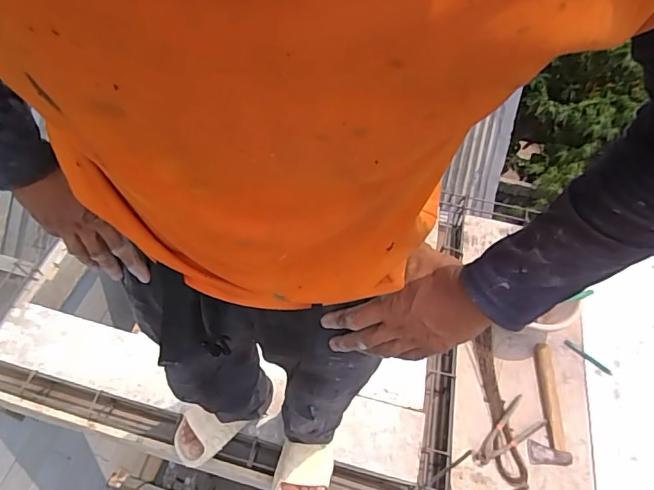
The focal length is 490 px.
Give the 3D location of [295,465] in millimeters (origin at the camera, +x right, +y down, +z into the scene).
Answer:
(-74, 509, 1125)

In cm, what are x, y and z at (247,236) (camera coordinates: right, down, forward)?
(-5.4, -0.6, 32.6)

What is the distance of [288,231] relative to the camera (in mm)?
315

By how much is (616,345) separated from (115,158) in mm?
1585

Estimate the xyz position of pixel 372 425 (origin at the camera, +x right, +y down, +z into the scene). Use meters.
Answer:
(0.116, 0.470, 1.277)

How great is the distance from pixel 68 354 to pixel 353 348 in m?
1.09

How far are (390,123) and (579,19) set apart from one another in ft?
0.25

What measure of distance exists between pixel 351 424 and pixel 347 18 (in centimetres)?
123.1

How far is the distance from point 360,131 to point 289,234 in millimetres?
114

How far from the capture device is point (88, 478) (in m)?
2.15

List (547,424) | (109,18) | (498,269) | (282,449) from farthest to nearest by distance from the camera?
(547,424) → (282,449) → (498,269) → (109,18)

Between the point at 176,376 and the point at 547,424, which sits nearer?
the point at 176,376

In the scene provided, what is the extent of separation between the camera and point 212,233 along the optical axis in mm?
333

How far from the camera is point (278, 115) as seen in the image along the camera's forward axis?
211 millimetres

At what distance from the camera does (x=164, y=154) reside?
26.1 cm

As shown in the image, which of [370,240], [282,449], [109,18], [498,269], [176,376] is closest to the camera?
[109,18]

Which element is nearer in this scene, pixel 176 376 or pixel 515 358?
pixel 176 376

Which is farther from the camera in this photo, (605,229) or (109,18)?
(605,229)

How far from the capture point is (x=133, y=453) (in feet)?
8.24

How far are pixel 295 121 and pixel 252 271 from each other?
0.603 ft

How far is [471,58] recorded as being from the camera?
17.8 centimetres

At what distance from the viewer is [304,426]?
773 millimetres

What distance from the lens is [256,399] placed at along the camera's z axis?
3.834 ft
